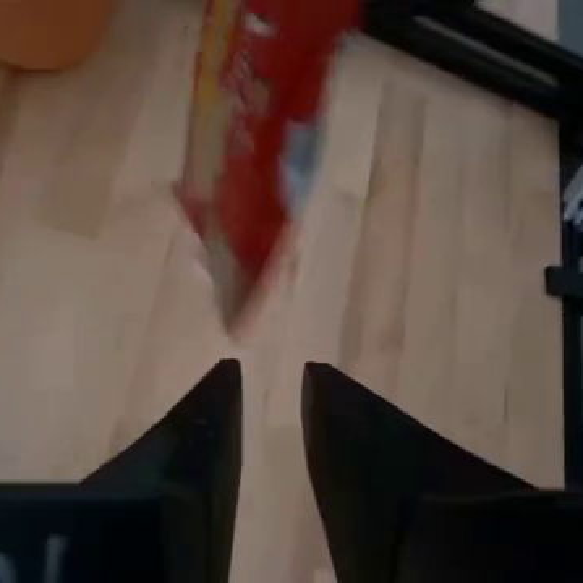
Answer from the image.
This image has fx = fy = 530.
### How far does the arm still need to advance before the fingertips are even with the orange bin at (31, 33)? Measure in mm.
About 250 mm, forward only.

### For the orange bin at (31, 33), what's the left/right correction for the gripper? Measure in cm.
Close to 13.1 cm to the left.

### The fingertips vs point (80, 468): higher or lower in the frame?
In the frame, the fingertips appear higher than point (80, 468).

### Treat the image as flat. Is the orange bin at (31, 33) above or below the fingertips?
The orange bin at (31, 33) appears above the fingertips in the image.

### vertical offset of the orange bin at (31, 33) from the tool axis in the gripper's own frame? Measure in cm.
It's 9.7 cm up in the gripper's frame.

